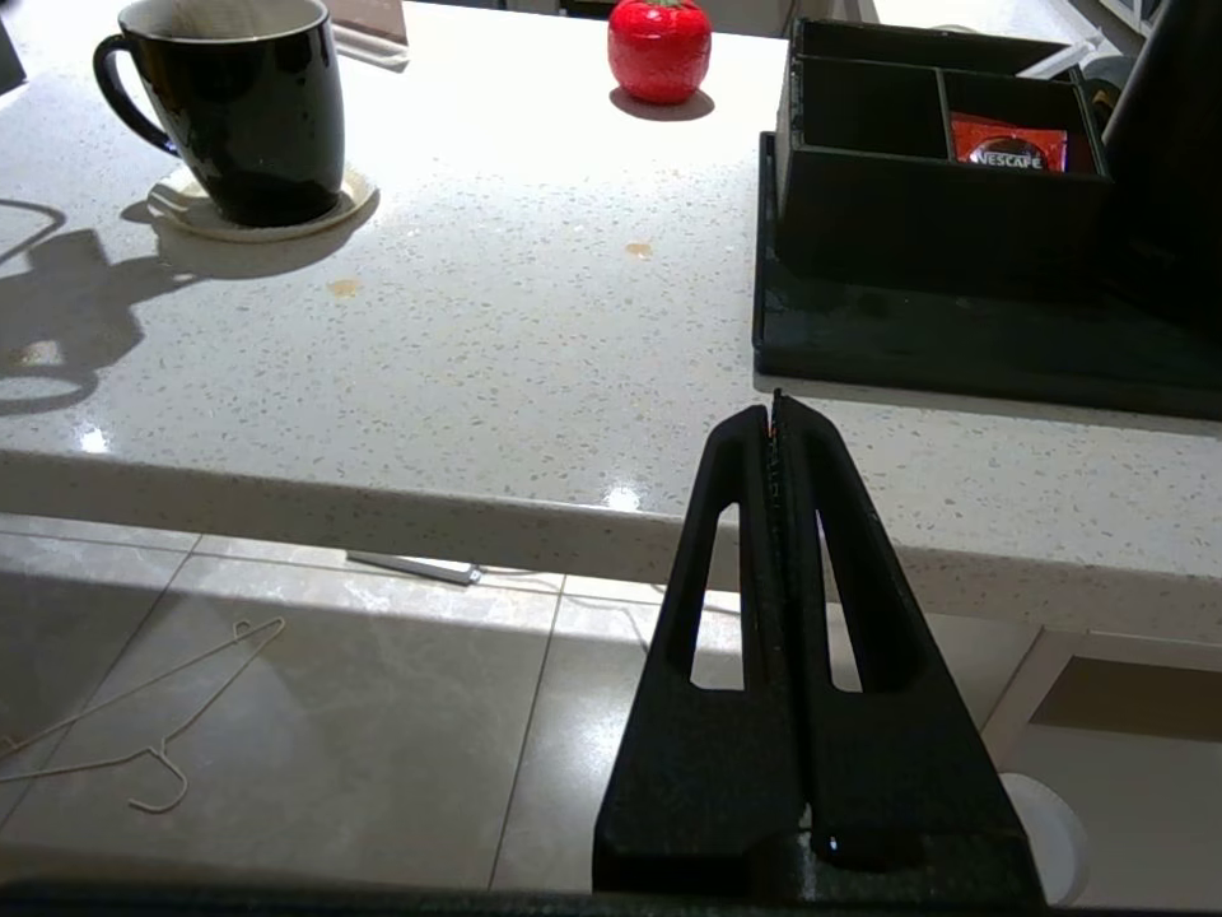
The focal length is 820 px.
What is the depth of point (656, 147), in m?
0.534
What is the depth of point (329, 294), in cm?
39.4
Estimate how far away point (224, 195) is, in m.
0.420
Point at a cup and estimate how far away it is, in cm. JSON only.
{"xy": [234, 55], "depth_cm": 36.4}
